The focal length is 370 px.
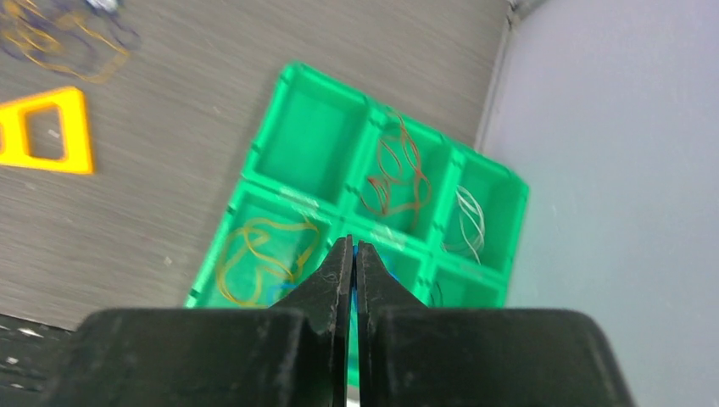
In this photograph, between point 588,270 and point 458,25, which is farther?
point 458,25

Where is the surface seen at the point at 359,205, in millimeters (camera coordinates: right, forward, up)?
(-4, 508, -1)

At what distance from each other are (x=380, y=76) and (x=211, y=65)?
9.26 inches

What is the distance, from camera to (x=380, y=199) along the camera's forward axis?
1.705 ft

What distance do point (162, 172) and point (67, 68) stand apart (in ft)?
0.511

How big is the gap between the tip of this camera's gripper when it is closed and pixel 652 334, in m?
0.318

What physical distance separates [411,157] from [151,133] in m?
0.344

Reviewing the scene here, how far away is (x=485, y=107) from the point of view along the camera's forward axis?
1.991ft

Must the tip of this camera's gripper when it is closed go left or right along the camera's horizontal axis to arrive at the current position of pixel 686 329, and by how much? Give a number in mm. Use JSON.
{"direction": "right", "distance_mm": 265}

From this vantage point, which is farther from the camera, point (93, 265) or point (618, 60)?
point (618, 60)

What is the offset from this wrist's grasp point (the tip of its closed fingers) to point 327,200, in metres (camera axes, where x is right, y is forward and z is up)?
(-0.041, 0.327, 0.022)

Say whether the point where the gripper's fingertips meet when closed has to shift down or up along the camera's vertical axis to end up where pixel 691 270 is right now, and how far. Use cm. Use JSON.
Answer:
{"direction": "down", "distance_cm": 3.9}

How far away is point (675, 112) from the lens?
1.195ft

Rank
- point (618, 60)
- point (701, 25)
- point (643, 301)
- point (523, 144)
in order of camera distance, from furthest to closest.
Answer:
point (523, 144) → point (618, 60) → point (701, 25) → point (643, 301)

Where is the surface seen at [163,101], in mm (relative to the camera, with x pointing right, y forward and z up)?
(-243, 446, 126)

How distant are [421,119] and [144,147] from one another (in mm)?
379

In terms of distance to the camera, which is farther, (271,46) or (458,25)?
(458,25)

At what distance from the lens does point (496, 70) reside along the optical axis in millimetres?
624

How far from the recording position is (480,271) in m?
0.470

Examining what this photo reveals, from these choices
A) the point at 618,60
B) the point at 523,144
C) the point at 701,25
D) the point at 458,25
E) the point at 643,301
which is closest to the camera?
the point at 643,301

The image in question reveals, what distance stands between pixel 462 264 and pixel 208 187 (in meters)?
0.331

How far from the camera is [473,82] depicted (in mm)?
605

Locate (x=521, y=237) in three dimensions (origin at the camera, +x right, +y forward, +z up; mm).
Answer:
(219, 500, -45)

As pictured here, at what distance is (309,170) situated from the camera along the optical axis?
1.618ft

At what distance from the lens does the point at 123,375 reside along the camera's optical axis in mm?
31

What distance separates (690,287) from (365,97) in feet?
1.268

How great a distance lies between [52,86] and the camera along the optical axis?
40.9 cm
